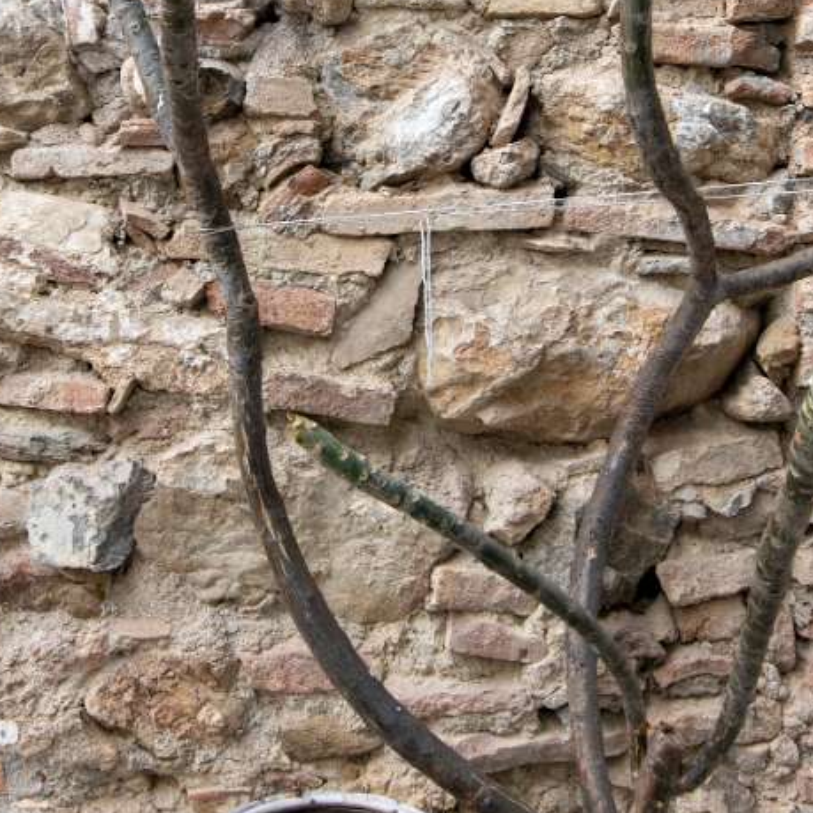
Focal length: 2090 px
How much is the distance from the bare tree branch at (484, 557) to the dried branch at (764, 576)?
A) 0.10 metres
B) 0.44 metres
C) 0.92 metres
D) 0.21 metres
D

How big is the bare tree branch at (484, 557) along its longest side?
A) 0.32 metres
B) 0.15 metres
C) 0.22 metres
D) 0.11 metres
A

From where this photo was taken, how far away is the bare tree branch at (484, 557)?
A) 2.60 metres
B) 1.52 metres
B

